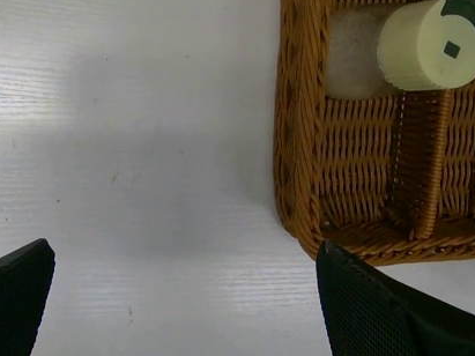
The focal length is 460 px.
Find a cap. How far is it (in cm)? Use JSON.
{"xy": [435, 45], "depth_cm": 22.6}
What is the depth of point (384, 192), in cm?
36.6
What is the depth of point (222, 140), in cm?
33.0
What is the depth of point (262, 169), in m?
0.34
